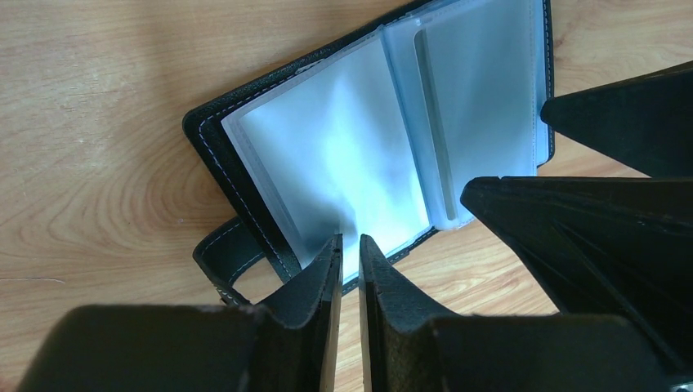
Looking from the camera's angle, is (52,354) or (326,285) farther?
(326,285)

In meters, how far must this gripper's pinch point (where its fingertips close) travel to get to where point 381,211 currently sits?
0.018

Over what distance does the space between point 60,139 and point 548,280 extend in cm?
15.9

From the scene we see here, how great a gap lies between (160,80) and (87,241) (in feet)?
0.184

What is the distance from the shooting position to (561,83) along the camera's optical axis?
0.603 ft

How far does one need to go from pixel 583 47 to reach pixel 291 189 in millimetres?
170

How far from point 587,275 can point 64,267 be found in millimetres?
165

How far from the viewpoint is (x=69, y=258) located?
110 mm

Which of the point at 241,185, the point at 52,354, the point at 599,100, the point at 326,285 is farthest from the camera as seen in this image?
the point at 599,100

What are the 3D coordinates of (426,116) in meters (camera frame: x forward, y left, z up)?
(0.138, -0.029, 0.033)

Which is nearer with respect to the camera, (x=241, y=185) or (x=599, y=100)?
(x=241, y=185)

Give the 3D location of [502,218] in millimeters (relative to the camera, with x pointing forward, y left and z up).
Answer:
(127, -54, -7)

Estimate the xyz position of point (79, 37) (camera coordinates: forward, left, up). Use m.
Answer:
(0.092, 0.072, 0.043)

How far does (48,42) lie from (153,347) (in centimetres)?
10.0

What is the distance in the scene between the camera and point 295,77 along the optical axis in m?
0.113

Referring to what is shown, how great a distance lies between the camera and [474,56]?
0.136m

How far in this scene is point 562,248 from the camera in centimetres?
11.3

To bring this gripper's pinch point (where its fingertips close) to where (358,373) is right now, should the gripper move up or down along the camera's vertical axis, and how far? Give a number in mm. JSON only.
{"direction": "down", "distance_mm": 81}

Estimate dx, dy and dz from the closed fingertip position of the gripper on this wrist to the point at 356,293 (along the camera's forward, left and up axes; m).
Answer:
(0.024, -0.003, -0.029)

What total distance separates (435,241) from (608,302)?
88 mm

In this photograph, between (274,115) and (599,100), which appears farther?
(599,100)

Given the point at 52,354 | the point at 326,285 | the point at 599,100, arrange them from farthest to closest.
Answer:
the point at 599,100 > the point at 326,285 > the point at 52,354

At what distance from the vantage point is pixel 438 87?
134 millimetres

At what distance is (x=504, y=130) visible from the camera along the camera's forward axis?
158mm

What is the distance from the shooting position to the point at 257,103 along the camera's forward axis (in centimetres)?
10.7

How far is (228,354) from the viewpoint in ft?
0.100

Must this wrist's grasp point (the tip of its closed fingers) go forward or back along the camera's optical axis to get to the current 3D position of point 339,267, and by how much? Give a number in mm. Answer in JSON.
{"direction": "back", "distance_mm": 41}
